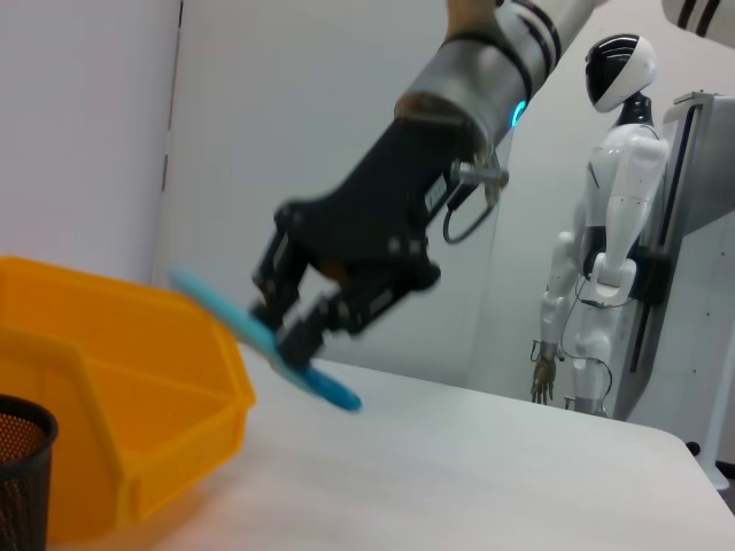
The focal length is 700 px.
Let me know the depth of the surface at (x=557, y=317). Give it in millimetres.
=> About 2242 mm.
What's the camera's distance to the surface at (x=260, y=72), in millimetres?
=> About 805 mm.
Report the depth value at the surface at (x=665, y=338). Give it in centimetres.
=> About 188.0 cm.
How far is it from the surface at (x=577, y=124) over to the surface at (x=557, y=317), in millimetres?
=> About 676 mm.
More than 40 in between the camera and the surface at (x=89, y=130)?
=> No.
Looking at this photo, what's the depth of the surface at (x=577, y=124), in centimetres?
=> About 239.7 cm.
